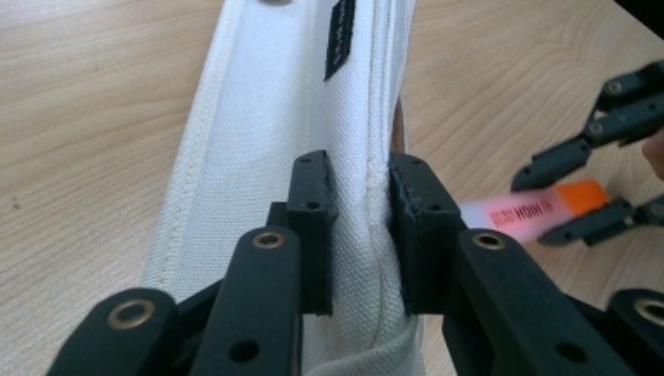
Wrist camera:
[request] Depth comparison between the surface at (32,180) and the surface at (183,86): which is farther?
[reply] surface at (183,86)
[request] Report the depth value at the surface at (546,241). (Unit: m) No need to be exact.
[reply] 0.18
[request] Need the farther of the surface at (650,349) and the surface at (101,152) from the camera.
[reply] surface at (101,152)
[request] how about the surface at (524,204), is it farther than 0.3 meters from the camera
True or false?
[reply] False.
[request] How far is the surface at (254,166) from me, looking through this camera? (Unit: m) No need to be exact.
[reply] 0.18
